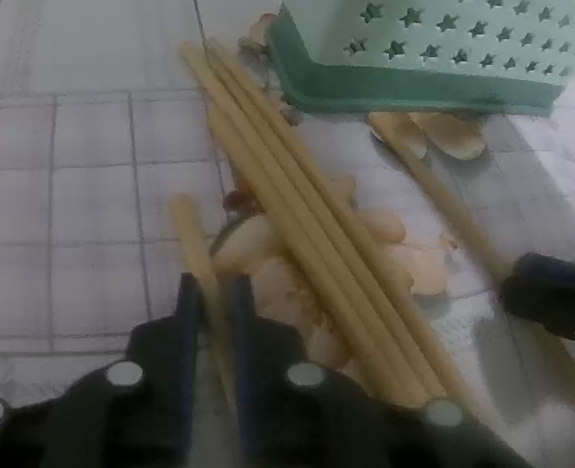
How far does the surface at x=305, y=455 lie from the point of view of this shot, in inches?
Around 2.9 inches.
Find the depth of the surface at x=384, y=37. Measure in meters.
It's roughly 0.159 meters from the lens.
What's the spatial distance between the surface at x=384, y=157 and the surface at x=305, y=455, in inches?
5.3 inches or so.
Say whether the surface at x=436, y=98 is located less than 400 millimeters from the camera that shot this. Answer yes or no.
yes
